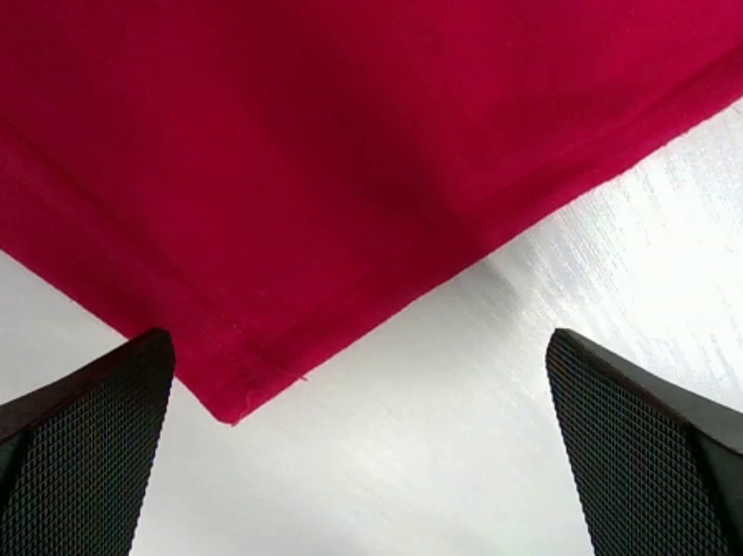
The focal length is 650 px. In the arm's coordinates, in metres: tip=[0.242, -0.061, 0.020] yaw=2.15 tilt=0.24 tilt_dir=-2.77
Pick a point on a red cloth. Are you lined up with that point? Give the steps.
Red cloth: at (245, 101)
Going straight down, the gripper lands at: (357, 322)
Offset right in the picture ≈ -0.021 m
Offset up in the picture ≈ 0.054 m
Picture right, in the arm's axes = (cos(yaw), sin(yaw)) = (cos(2.15), sin(2.15)) = (-0.547, 0.837)
Picture up, in the arm's axes = (-sin(yaw), cos(yaw)) = (-0.837, -0.547)
Move = offset right * picture right + offset up * picture up = -0.021 * (-0.547, 0.837) + 0.054 * (-0.837, -0.547) = (-0.034, -0.047) m
New position = tip + move = (0.242, -0.061) + (-0.034, -0.047) = (0.208, -0.108) m
Distance to move = sqrt((-0.034)^2 + (-0.047)^2) = 0.058 m
Lined up (within 0.02 m)? 0.058 >= 0.02, so no
